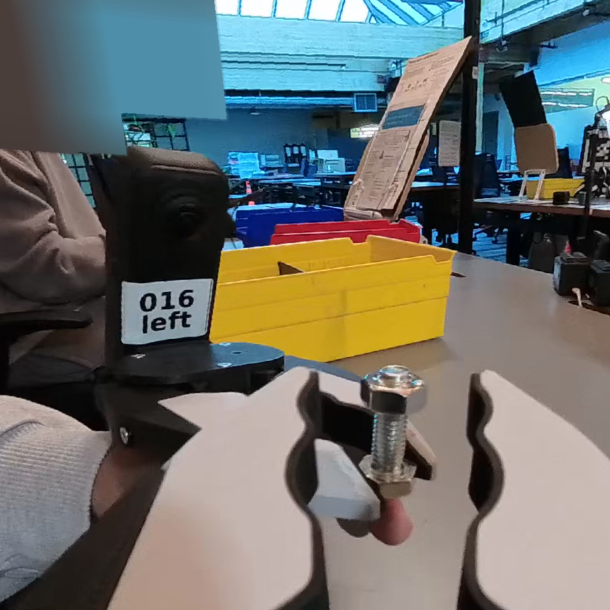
Query: Which is at less depth: the point at 556,227 or the point at 180,274?
Result: the point at 180,274
Query: Is distance camera to the point at 124,508 smaller than 20 centimeters?
Result: yes
Query: If I'm looking through this camera, how far away is the point at 452,238?
Result: approx. 480.6 centimeters
Query: camera distance: the point at 444,538 less than the point at 388,531?
Result: no
